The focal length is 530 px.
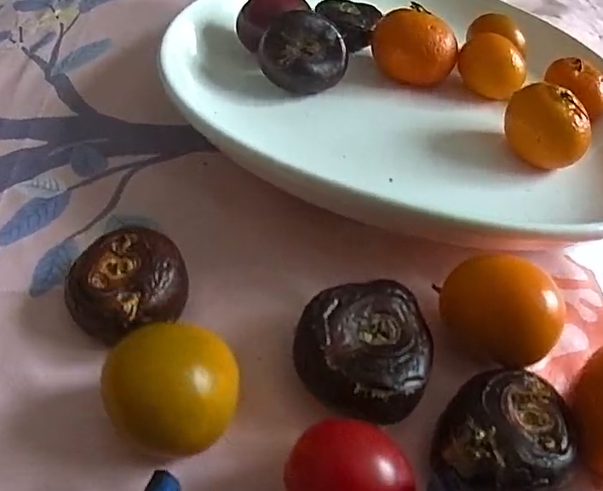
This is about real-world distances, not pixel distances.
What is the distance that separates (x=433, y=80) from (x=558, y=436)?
19.0 centimetres

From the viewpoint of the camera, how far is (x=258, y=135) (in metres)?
0.219

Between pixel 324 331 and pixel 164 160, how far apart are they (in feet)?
0.384

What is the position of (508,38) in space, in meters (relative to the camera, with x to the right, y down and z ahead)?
(0.115, -0.122, 0.266)

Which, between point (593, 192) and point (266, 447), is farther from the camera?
point (593, 192)

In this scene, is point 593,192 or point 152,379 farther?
point 593,192

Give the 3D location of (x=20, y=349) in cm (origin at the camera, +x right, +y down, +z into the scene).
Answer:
(-9.3, 3.1, 15.3)

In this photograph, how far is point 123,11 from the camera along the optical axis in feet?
1.092

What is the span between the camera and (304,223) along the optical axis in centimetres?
19.7

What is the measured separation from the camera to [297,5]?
0.252m

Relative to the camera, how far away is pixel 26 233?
18.9cm

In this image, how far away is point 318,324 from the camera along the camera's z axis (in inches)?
5.68

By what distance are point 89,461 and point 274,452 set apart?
0.053m

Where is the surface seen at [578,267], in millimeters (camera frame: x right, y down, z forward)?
(114, 5, 195)

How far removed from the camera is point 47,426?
136 millimetres

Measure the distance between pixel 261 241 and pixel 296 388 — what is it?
0.060m

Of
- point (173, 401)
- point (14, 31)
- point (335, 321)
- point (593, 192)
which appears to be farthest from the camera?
point (14, 31)

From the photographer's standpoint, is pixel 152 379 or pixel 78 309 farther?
pixel 78 309

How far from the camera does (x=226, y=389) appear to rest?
0.128 metres

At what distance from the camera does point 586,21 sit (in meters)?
0.381

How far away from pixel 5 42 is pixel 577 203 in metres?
0.375

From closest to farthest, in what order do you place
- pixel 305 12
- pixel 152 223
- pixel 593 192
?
pixel 152 223 < pixel 593 192 < pixel 305 12

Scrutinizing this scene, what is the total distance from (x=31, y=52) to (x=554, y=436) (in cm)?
35.7
